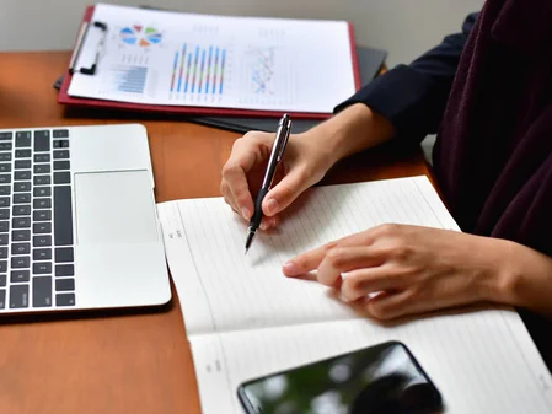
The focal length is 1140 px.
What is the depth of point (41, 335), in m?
0.922
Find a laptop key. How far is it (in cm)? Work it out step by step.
Pixel: (62, 215)
Edge pixels: (62, 186), (63, 245)
Span in pixels = √((63 - 62)² + (245 - 186)²) = 59 px
Physical span ≈ 5.3 cm
Depth = focal length · physical span / span in pixels = 1140 · 5.3 / 59 = 102.4 cm
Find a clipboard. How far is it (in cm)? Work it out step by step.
Pixel: (167, 107)
Edge pixels: (64, 80), (359, 87)
Span in pixels = √((359 - 64)² + (87 - 80)²) = 295 px
Physical span ≈ 31.3 cm
Depth = focal length · physical span / span in pixels = 1140 · 31.3 / 295 = 121.0 cm
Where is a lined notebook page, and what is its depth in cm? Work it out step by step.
Pixel: (260, 272)
Edge pixels: (176, 286), (439, 200)
Span in pixels = √((439 - 176)² + (286 - 200)²) = 277 px
Physical span ≈ 23.7 cm
Depth = focal length · physical span / span in pixels = 1140 · 23.7 / 277 = 97.5 cm
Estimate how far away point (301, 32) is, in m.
1.280
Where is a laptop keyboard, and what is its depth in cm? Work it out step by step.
Pixel: (15, 224)
Edge pixels: (6, 308), (23, 130)
Span in pixels = √((23 - 6)² + (308 - 130)²) = 179 px
Physical span ≈ 15.8 cm
Depth = focal length · physical span / span in pixels = 1140 · 15.8 / 179 = 100.6 cm
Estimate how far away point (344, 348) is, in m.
0.893
